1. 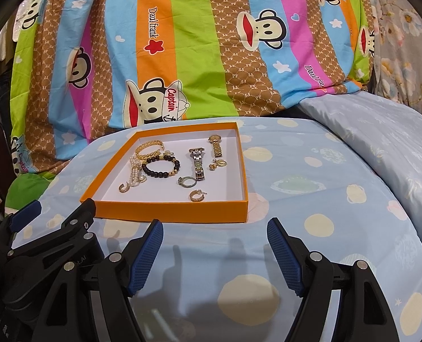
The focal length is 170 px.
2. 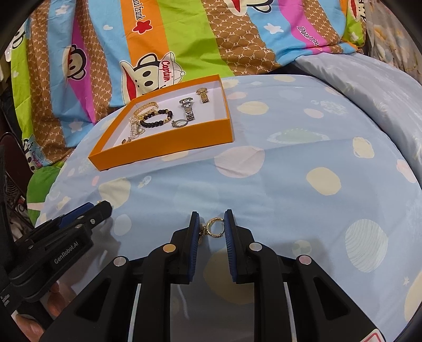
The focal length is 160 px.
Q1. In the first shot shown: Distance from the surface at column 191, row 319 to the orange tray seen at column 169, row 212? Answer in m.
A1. I'd say 0.108 m.

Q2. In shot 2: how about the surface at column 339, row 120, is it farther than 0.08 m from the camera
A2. Yes.

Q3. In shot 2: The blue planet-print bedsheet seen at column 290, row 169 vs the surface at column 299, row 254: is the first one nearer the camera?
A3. No.

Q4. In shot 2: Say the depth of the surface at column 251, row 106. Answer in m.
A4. Maybe 0.230 m.

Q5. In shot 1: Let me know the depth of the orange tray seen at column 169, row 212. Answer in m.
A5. The camera is 0.175 m from the orange tray seen at column 169, row 212.

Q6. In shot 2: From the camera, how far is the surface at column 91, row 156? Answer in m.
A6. I'd estimate 0.191 m.

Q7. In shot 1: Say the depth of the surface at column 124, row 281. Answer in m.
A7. 0.058 m, roughly.

